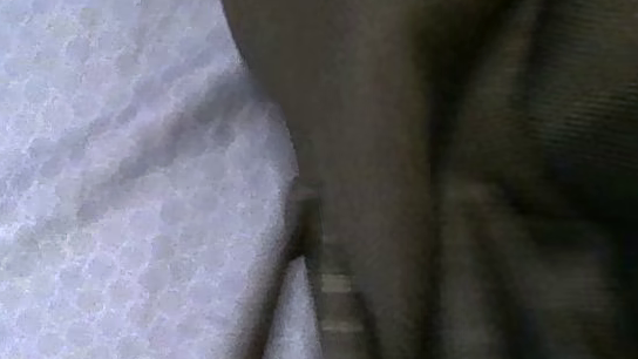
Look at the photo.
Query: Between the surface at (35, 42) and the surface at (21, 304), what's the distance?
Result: 7.0 cm or so.
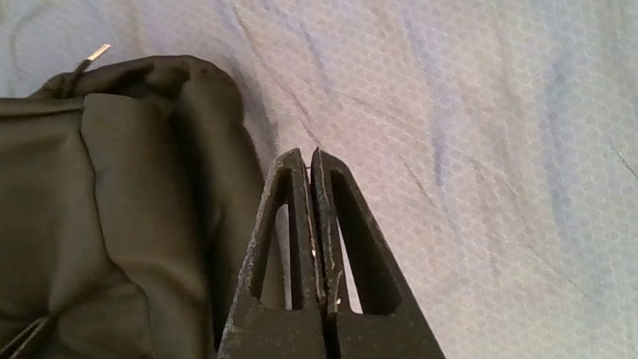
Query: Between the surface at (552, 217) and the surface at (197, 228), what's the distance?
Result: 23.2 cm or so.
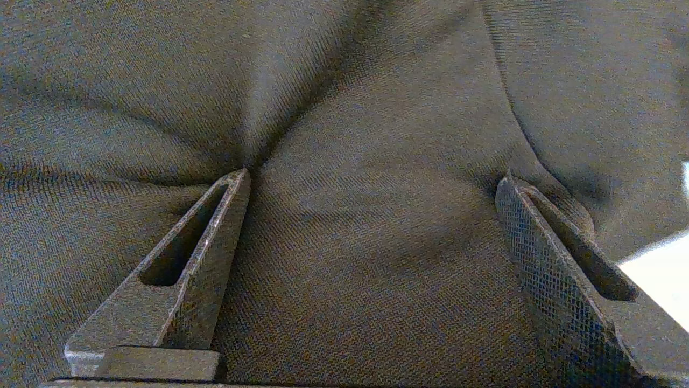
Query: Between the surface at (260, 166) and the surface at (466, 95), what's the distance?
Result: 7.9 cm or so.
